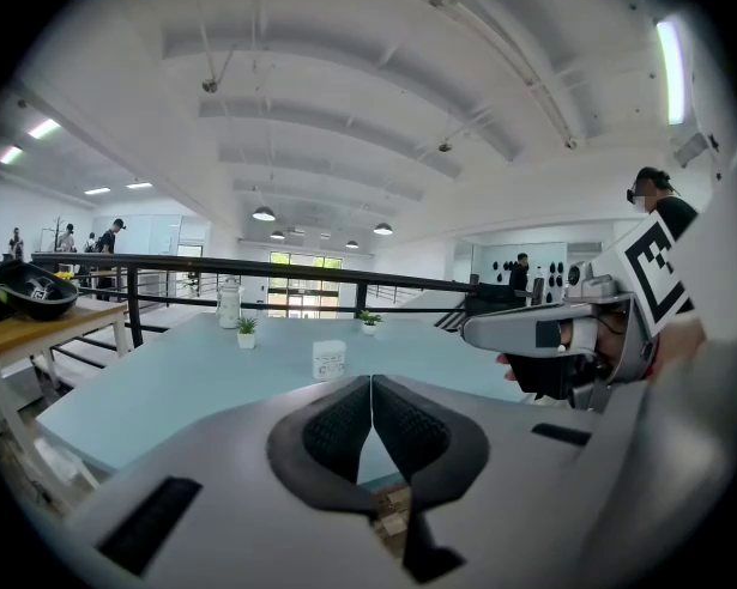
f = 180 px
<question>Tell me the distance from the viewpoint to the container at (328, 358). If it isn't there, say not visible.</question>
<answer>Approximately 37 cm</answer>
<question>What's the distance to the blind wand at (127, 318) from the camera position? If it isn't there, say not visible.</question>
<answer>not visible</answer>
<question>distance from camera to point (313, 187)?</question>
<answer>Approximately 455 cm</answer>
